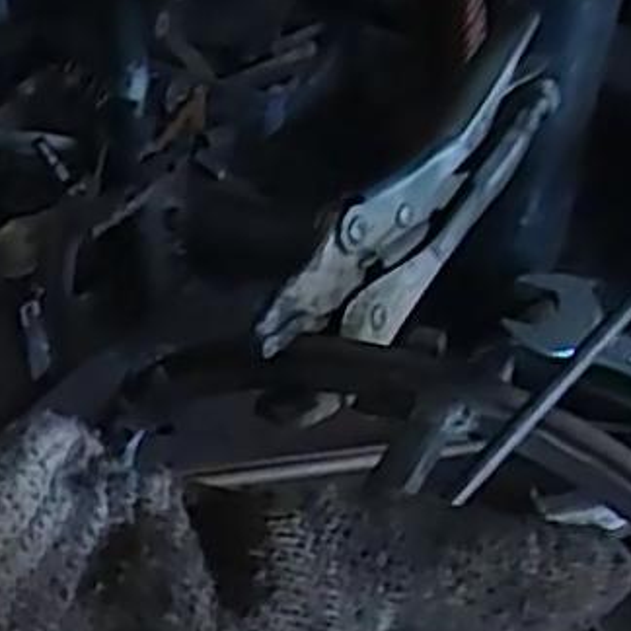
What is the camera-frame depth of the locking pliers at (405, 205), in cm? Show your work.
Edges: (536, 12), (273, 354)
Physical size across the line of sight ≈ 13.1 cm
Size in the image = √((536 - 273)² + (354 - 12)²) = 431 px
Focal length ≈ 1190 px
Depth = focal length · physical size / size in the image = 1190 · 13.1 / 431 = 36.2 cm
